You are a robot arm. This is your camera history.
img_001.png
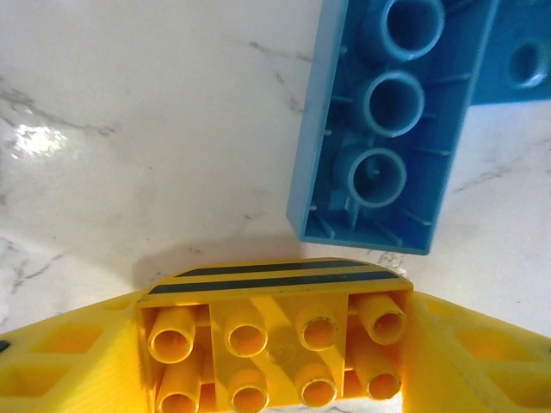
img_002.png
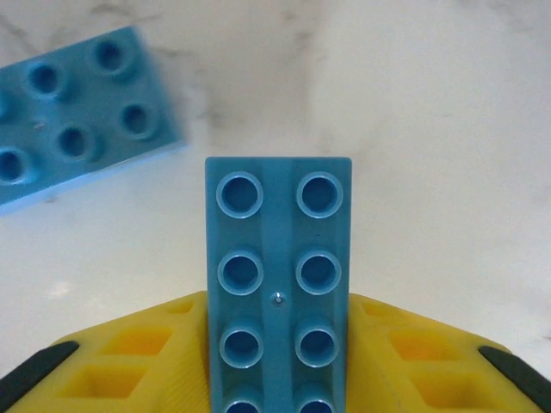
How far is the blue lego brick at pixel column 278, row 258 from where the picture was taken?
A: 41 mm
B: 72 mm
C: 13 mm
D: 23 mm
B: 72 mm
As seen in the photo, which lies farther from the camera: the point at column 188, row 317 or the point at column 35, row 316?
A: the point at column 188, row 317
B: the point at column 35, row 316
B: the point at column 35, row 316
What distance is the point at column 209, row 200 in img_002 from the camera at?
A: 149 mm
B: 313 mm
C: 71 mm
C: 71 mm
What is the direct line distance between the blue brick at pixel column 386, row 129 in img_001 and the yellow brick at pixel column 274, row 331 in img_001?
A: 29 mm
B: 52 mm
B: 52 mm
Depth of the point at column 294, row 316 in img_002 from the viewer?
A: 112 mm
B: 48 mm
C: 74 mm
C: 74 mm
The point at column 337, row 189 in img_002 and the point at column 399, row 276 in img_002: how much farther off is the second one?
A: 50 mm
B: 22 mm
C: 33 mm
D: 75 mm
A: 50 mm
